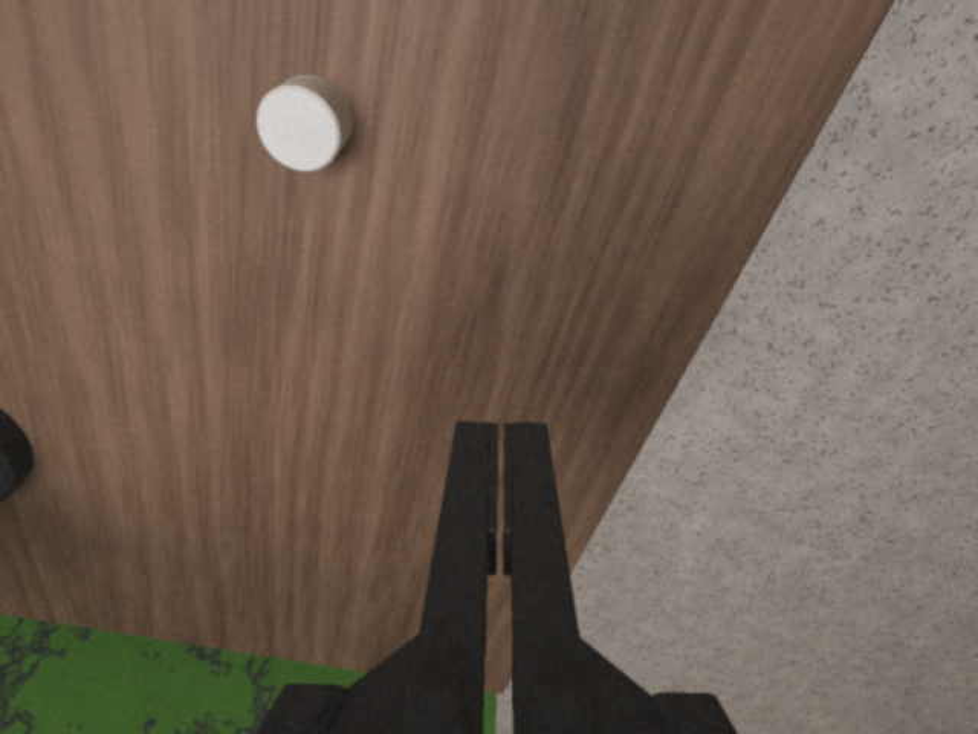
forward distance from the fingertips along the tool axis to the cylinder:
136 millimeters
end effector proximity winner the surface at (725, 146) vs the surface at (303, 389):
the surface at (725, 146)
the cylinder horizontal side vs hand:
left
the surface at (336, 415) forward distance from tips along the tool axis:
160 millimeters
